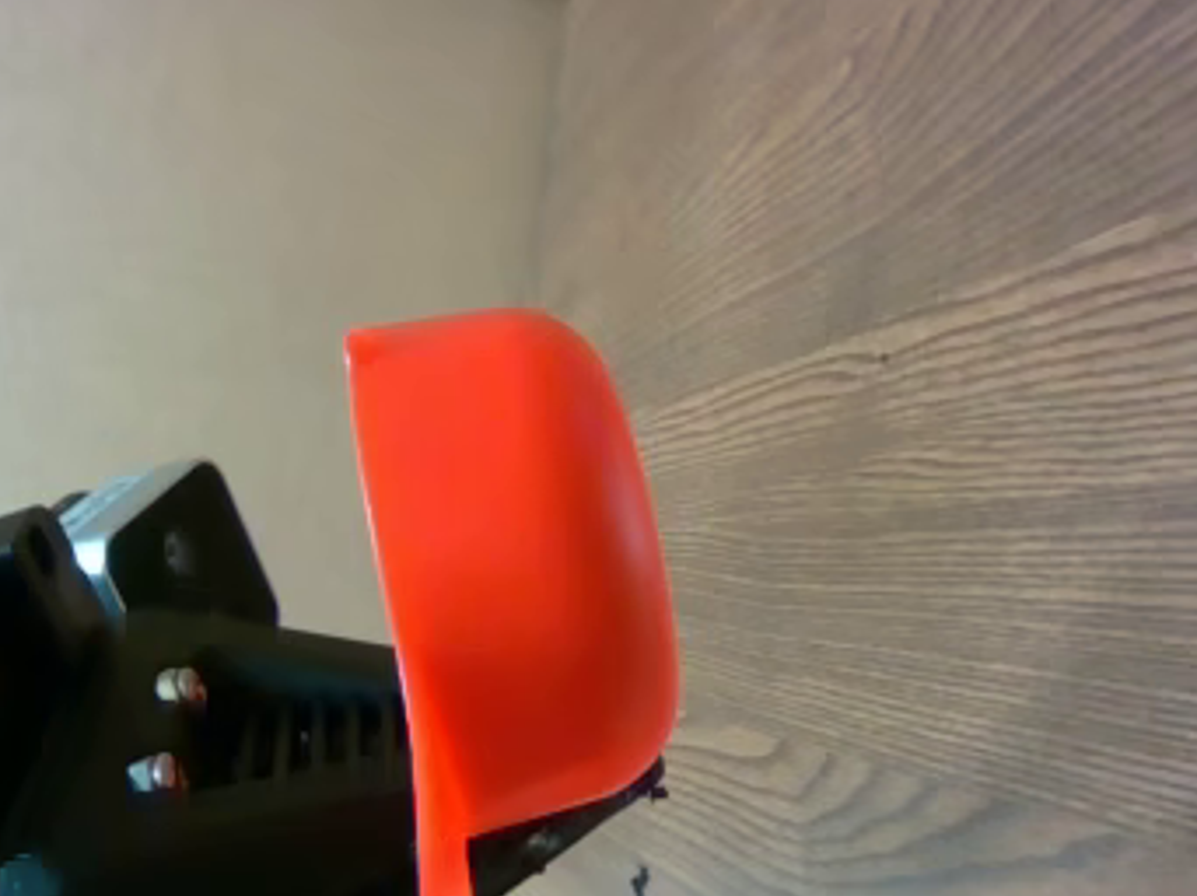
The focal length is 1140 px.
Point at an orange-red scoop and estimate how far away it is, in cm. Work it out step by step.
Pixel: (509, 509)
Opposite edges: (405, 681), (672, 647)
Size in the image = √((672 - 405)² + (681 - 647)²) = 269 px
Physical size ≈ 2.9 cm
Depth = focal length · physical size / size in the image = 1140 · 2.9 / 269 = 12.3 cm
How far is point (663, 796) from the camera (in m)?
0.521
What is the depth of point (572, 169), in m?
0.846
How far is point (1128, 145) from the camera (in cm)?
31.2
